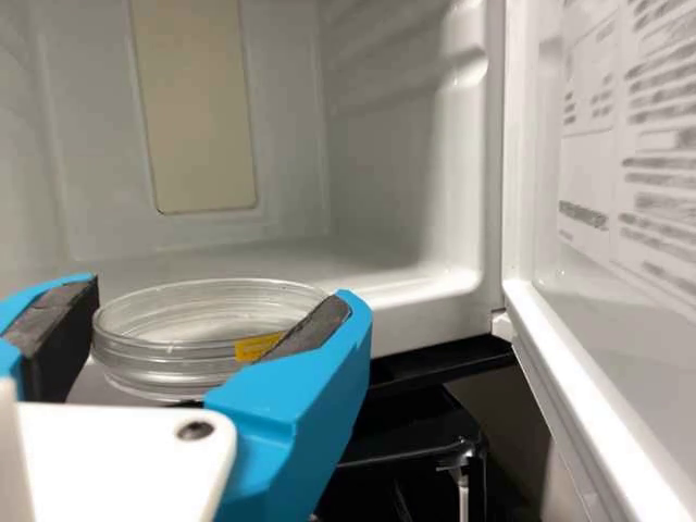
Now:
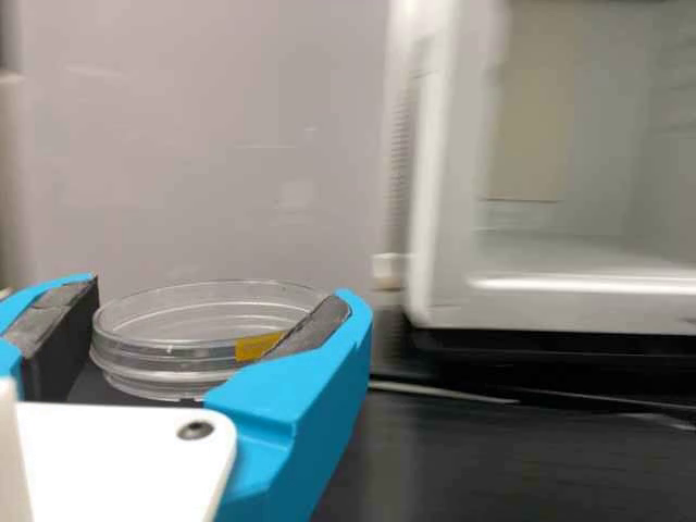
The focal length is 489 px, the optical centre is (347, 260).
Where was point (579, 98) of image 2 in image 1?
[251, 78]
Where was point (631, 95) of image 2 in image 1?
[309, 72]
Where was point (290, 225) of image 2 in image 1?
out of view
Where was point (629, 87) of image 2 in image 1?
[305, 63]
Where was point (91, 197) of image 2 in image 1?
out of view
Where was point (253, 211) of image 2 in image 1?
out of view
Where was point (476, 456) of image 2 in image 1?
out of view
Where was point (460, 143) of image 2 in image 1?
out of view
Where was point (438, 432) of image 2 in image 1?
out of view
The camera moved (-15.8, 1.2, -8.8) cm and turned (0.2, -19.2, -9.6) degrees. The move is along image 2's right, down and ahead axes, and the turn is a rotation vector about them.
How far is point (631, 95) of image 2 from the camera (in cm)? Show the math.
In image 1: (309, 72)
Lens distortion: small
Without the rotation = (309, 72) rotated by (-0.2, 19.2, 9.6) degrees = (509, 76)
Disparity in x = 509 - 631 = -122 px
Pixels from centre = 509 - 347 = 162 px
Depth = (focal length × move right - pixels from centre × move ahead) / disparity = (489 × (-15.8) - 162 × (-8.8)) / (-122) = (-7726.2 - (-1425.6)) / (-122) = -6300.6 / (-122) = 51.6 cm
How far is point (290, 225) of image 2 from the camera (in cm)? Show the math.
In image 1: out of view, so can't triangulate
Estimated depth ≈ 35.4 cm
